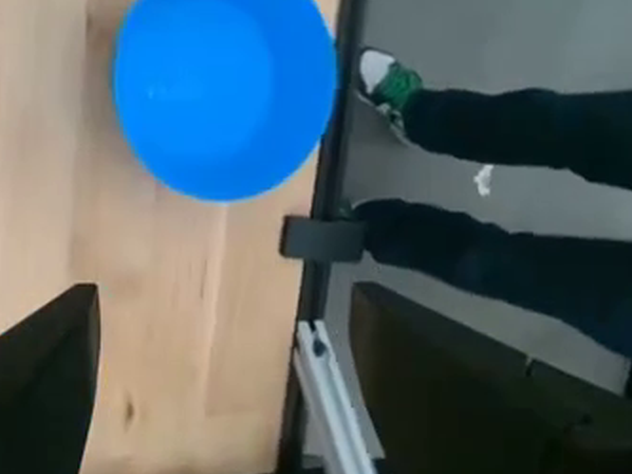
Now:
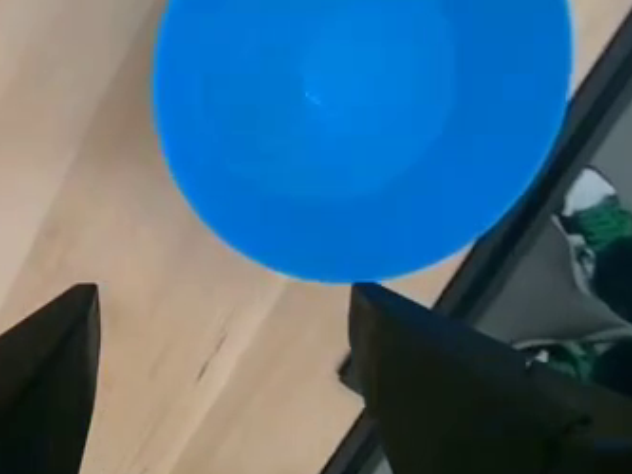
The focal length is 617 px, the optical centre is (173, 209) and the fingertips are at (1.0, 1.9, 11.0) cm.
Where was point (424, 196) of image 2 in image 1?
[282, 127]
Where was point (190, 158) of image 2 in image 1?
[152, 157]
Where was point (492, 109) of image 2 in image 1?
[296, 65]
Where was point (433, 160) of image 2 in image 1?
[277, 105]
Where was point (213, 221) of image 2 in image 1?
[185, 186]
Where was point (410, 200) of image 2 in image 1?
[276, 132]
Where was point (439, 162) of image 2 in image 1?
[281, 105]
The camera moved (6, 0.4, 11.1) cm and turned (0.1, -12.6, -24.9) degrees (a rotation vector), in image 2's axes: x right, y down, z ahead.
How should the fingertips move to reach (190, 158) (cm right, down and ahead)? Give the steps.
Match in image 1: (152, 157)
Lens distortion: small
Without the rotation = (152, 157) rotated by (-0.1, 12.6, 24.9) degrees = (309, 182)
Parallax in x = 309 - 190 = 119 px
Pixels from centre = 309 - 173 = 136 px
Depth = (focal length * move right - pixels from centre * move ahead) / parallax = (617 * 6 - 136 * 11.1) / 119 = (3702 - 1509.6) / 119 = 2192.4 / 119 = 18.4 cm
Right of the camera = (x - centre x) * depth / focal length = (190 - 173) * 18.4 / 617 = 0.5 cm
Down from the camera = (y - centre y) * depth / focal length = (158 - 209) * 18.4 / 617 = -1.5 cm
From the fingertips = (right, down, depth) - fingertips = (0.5, -1.5, 18.4) - (1.0, 1.9, 11.0) = (-0.5, -3.4, 7.4) cm
Would closing now pinch that exact spot? no
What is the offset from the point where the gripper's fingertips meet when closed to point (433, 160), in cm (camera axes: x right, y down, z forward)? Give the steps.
Match in image 1: (277, 105)
Lens distortion: small, but there's too little parallax to triangulate reliably
Depth: about 20.4 cm
Right of the camera = (x - centre x) * depth / focal length = (433 - 173) * 20.4 / 617 = 8.6 cm
Down from the camera = (y - centre y) * depth / focal length = (160 - 209) * 20.4 / 617 = -1.6 cm
From the fingertips = (right, down, depth) - fingertips = (8.6, -1.6, 20.4) - (1.0, 1.9, 11.0) = (7.6, -3.5, 9.4) cm
Would closing now pinch that exact spot? no
